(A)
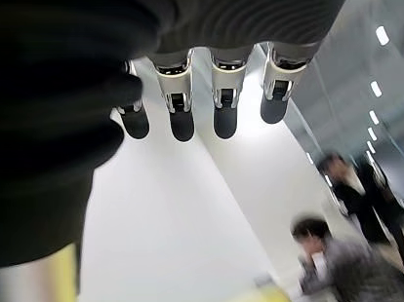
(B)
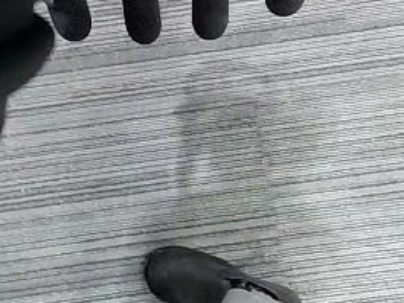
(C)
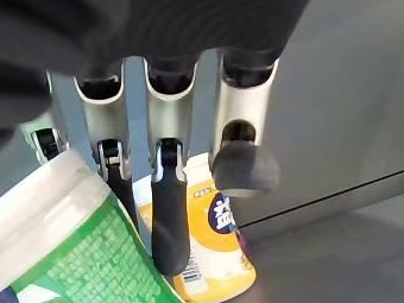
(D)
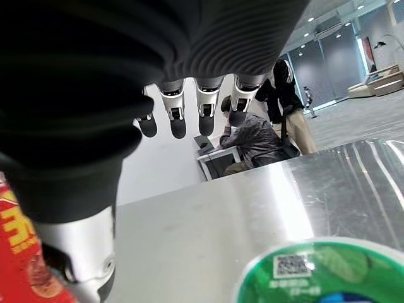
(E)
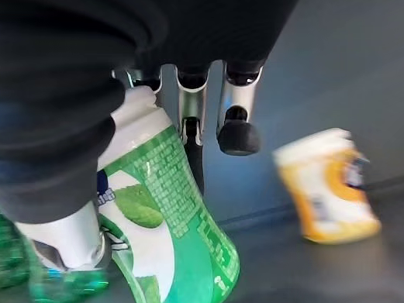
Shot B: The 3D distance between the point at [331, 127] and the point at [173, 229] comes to 246 millimetres.
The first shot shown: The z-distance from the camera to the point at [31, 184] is 57 millimetres.
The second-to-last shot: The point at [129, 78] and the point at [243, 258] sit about 244 millimetres from each other.
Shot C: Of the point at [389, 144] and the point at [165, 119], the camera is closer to the point at [165, 119].
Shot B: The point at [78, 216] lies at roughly 630 millimetres from the camera.
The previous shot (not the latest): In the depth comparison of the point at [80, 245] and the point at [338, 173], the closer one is the point at [80, 245].
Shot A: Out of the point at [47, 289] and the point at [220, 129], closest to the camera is the point at [47, 289].
